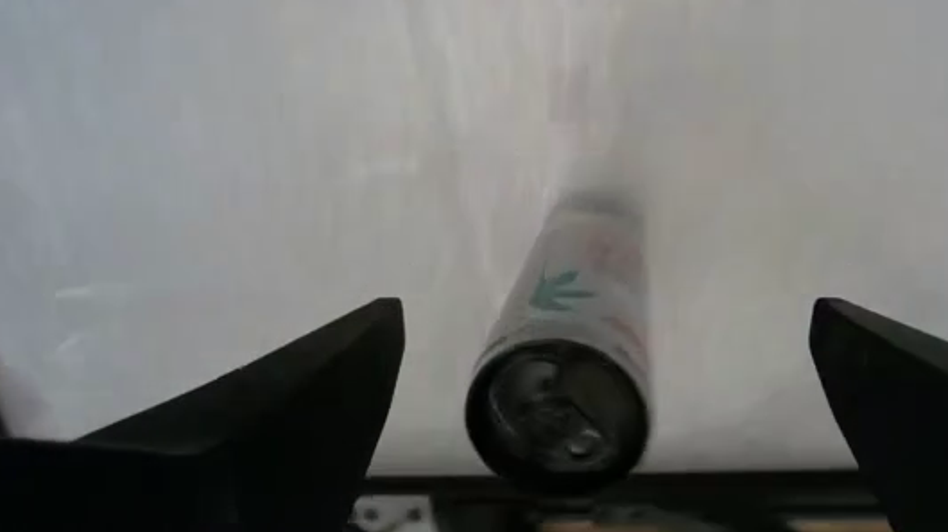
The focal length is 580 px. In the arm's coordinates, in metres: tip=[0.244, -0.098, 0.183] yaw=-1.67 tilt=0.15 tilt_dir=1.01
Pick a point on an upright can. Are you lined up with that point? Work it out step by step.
Upright can: at (563, 359)
Going straight down, the gripper lands at: (622, 152)
Gap right in the picture ≈ -0.012 m
Gap up in the picture ≈ -0.031 m
Picture right, in the arm's axes = (cos(yaw), sin(yaw)) = (cos(-1.67), sin(-1.67)) = (-0.099, -0.995)
Picture up, in the arm's axes = (-sin(yaw), cos(yaw)) = (0.995, -0.099)
Move = gap right × picture right + gap up × picture up = -0.012 × (-0.099, -0.995) + (-0.031) × (0.995, -0.099) = (-0.030, 0.015) m
Target = tip + move = (0.244, -0.098) + (-0.030, 0.015) = (0.214, -0.083) m
Distance to move = √((-0.030)² + 0.015²) = 0.034 m
Lined up (within 0.02 m)? 0.034 ≥ 0.02, so no
